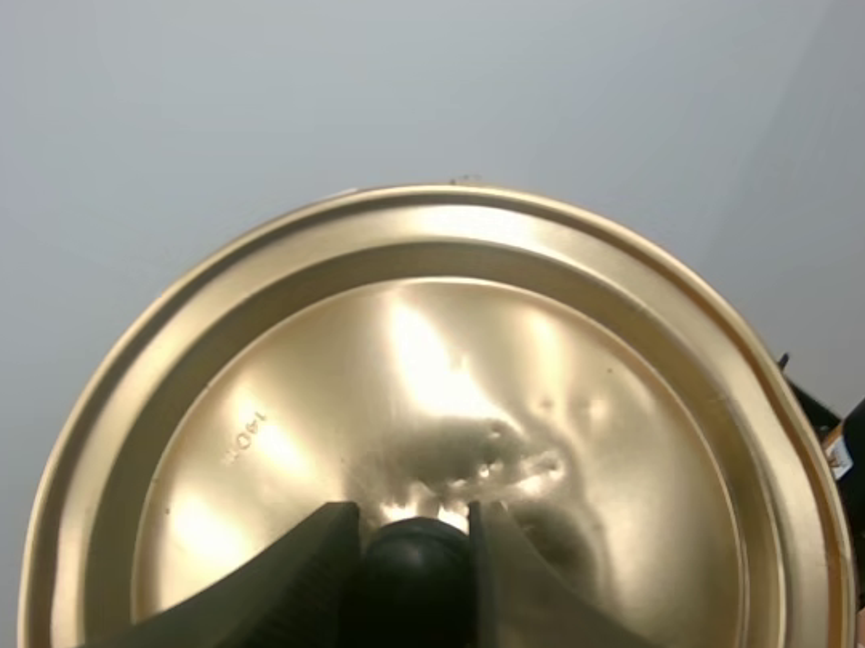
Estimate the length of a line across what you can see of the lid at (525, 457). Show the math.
Physical size ≈ 16.5 cm
Edge pixels: (79, 403), (836, 496)
Apparent size = sqrt((836 - 79)^2 + (496 - 403)^2) = 763 px
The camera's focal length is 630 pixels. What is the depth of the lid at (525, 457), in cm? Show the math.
Depth = focal length * physical size / apparent size = 630 * 16.5 / 763 = 13.6 cm
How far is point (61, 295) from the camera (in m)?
0.37
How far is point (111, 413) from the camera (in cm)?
14.0
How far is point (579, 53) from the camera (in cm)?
42.9
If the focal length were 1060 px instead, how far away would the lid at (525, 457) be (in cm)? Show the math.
Depth = focal length * physical size / apparent size = 1060 * 16.5 / 763 = 22.9 cm
